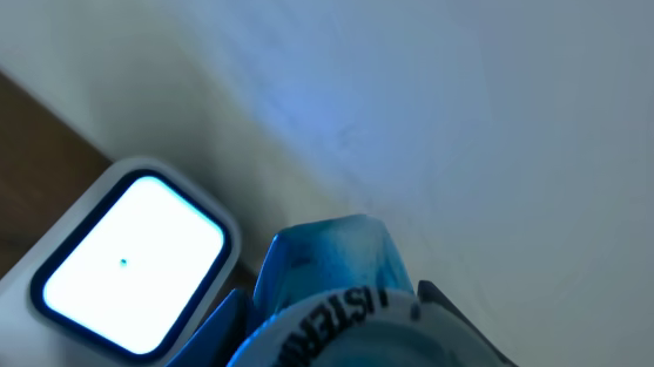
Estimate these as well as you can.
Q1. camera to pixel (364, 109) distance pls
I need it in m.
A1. approximately 0.216 meters

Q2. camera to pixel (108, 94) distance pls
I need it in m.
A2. approximately 0.240 meters

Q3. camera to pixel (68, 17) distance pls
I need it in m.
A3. approximately 0.210 meters

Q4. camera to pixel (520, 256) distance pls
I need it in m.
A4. approximately 0.265 meters

